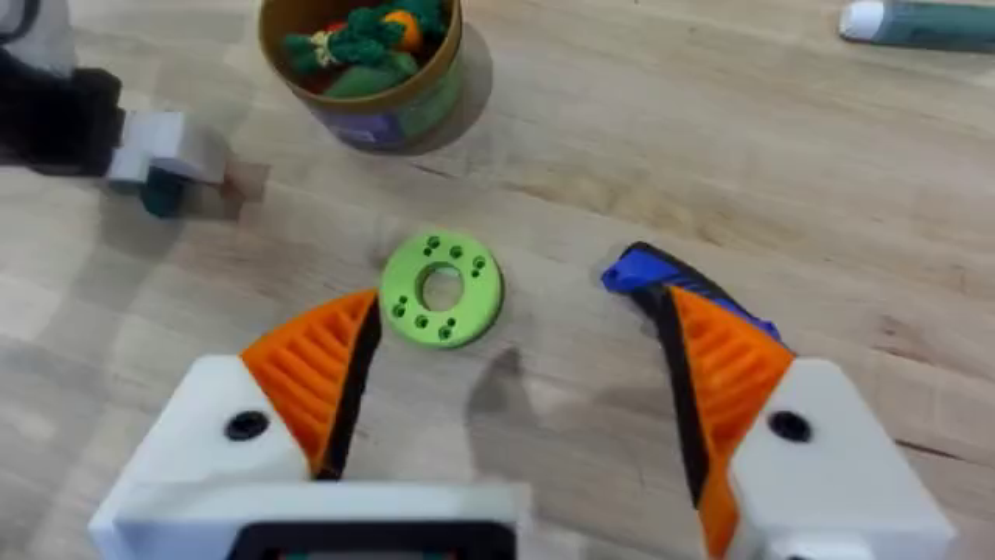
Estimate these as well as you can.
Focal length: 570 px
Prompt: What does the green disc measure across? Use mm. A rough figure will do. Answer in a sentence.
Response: My estimate is 90mm.

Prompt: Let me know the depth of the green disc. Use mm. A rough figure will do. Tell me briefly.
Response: Looks like 427mm.

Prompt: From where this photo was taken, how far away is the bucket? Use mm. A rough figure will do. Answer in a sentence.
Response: The bucket sits about 401mm away.

